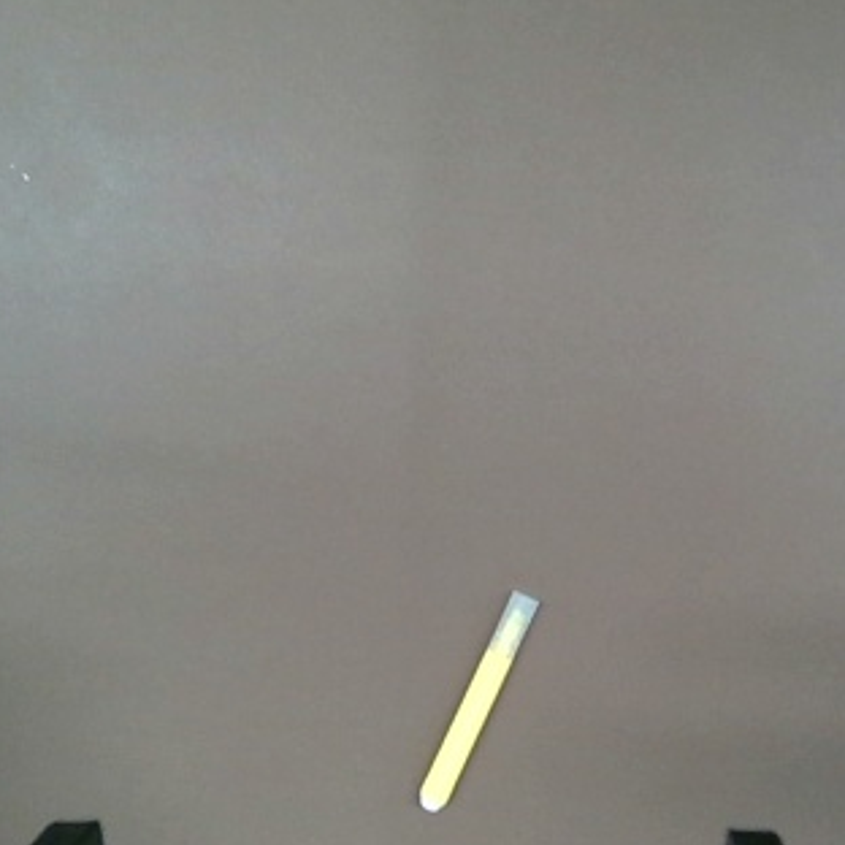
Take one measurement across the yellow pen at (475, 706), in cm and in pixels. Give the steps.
Physical size ≈ 13.3 cm
Opposite edges: (426, 811), (527, 598)
Apparent size = √((527 − 426)² + (811 − 598)²) = 236 px
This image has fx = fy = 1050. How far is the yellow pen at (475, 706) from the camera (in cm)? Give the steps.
Distance from the camera = focal length × physical size ÷ apparent size = 1050 × 13.3 ÷ 236 = 59.2 cm
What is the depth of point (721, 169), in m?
0.56
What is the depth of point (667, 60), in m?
0.55
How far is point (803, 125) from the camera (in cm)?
55.3
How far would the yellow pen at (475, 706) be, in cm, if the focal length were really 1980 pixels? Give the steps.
Distance from the camera = focal length × physical size ÷ apparent size = 1980 × 13.3 ÷ 236 = 111.6 cm
